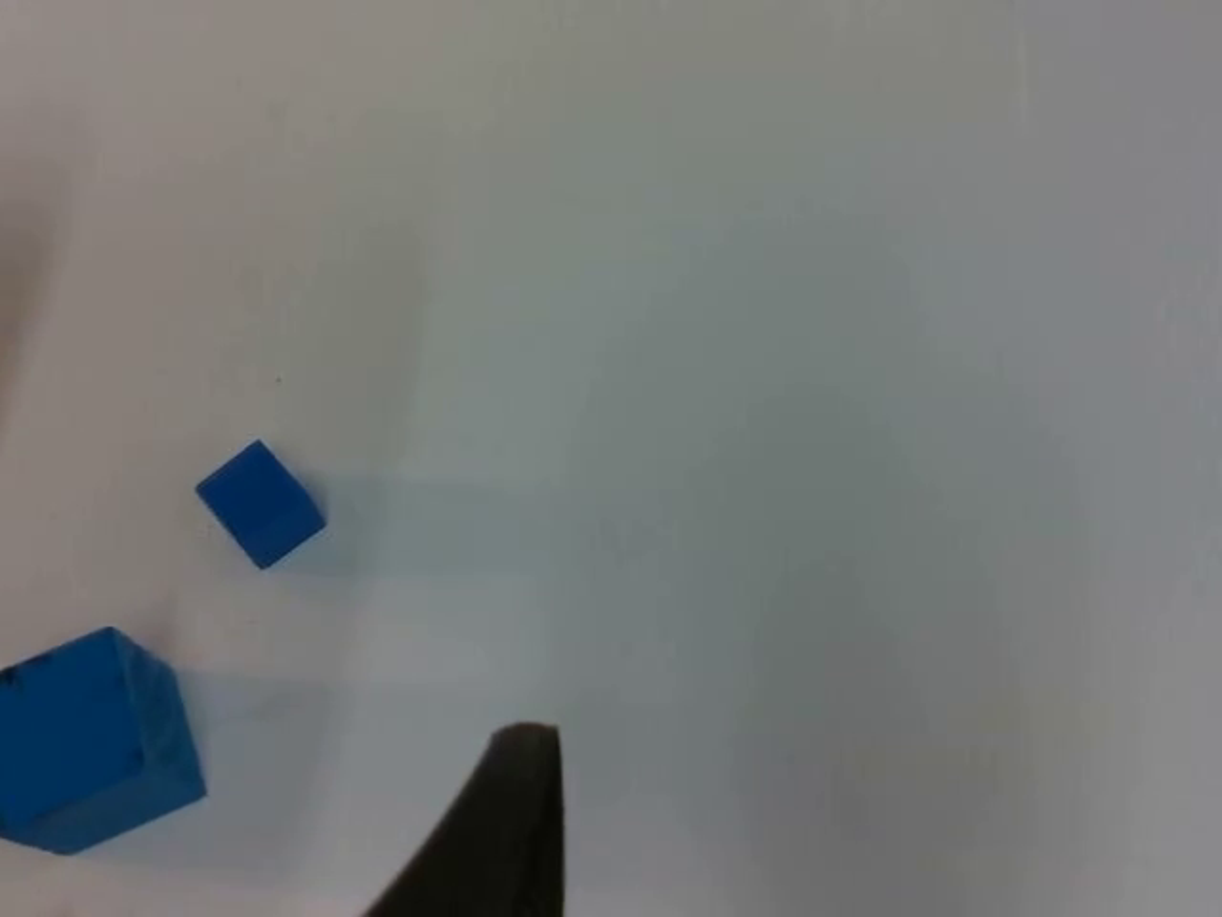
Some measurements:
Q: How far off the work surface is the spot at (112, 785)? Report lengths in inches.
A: roughly 2.0 inches
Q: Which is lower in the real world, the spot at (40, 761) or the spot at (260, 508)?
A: the spot at (260, 508)
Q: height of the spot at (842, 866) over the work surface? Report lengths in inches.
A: roughly 0.0 inches
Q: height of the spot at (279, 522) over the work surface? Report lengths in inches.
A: roughly 1.0 inches
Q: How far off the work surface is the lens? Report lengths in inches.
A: roughly 15.6 inches
